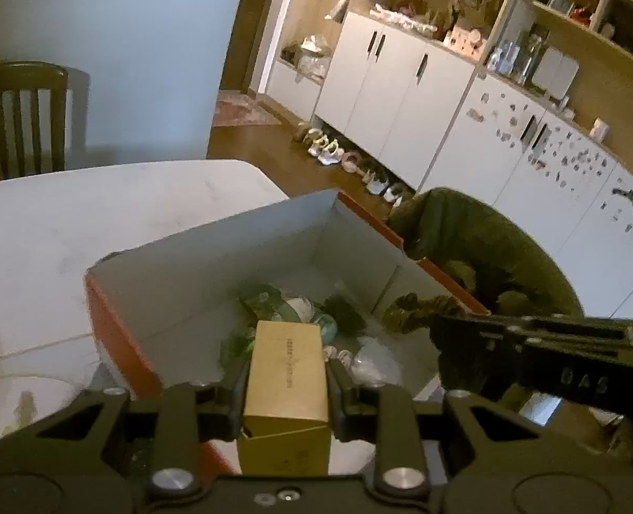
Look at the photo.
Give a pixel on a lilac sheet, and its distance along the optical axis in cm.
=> Not visible
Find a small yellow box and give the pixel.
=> (x=288, y=379)
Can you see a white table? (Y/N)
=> Y
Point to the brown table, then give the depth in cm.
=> Not in the image
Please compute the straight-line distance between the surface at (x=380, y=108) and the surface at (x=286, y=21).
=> 120 cm
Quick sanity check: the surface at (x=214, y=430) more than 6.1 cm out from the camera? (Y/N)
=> Y
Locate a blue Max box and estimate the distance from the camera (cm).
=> Can't see any blue Max box
